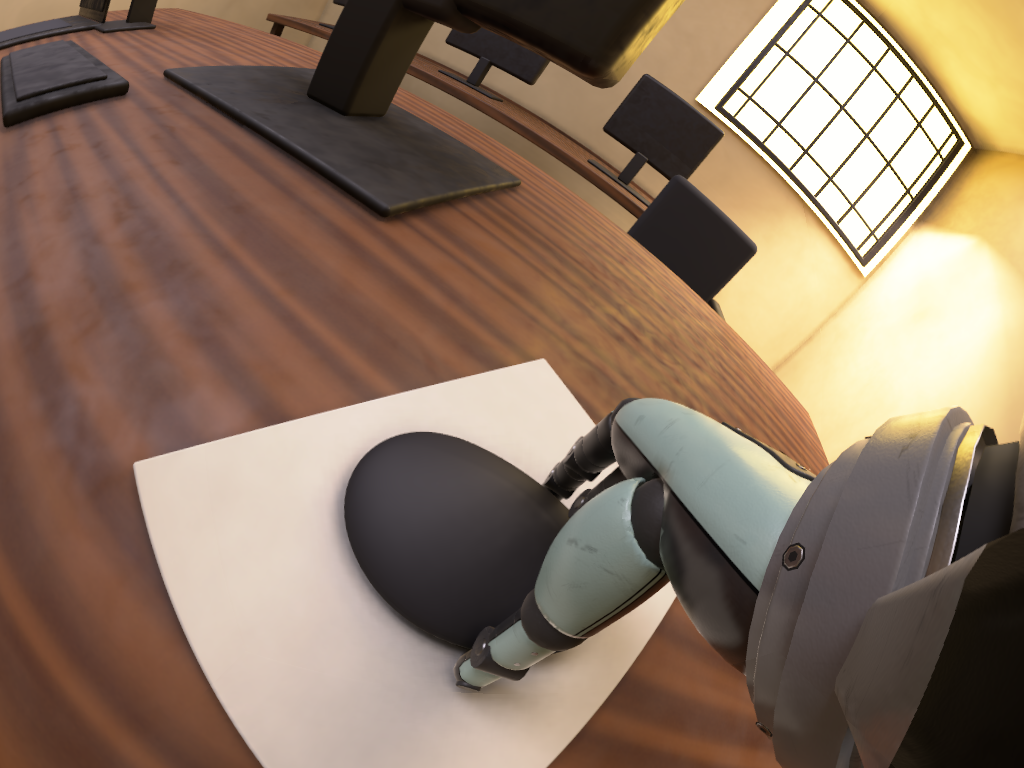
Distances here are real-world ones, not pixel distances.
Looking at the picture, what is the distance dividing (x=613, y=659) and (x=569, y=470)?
0.11 metres

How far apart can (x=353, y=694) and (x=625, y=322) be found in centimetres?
45.5

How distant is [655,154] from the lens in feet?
4.83

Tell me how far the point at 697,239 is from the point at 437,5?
49.52 inches

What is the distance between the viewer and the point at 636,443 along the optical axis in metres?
0.10

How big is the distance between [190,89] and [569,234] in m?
0.62

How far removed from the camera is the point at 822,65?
1304 mm

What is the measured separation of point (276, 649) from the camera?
102 mm

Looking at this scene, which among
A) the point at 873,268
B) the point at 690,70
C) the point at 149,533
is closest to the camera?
the point at 149,533

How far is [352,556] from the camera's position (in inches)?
5.63

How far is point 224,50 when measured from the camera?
485mm

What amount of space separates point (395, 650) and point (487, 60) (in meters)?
2.23

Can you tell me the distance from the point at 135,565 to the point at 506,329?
0.29m

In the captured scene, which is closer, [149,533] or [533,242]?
[149,533]

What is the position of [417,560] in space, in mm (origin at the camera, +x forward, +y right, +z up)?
(139, -36, -68)

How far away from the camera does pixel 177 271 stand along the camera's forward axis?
173mm

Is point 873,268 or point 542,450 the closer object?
point 542,450

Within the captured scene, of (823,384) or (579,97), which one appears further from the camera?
(579,97)

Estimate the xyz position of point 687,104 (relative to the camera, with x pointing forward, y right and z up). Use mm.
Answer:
(1296, 763, 1215)

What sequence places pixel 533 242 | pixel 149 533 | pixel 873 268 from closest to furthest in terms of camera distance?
pixel 149 533
pixel 533 242
pixel 873 268

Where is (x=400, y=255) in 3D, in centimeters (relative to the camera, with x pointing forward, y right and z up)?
(30.5, -9.2, 10.6)

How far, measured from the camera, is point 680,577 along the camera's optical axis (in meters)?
0.06

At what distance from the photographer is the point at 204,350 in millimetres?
160
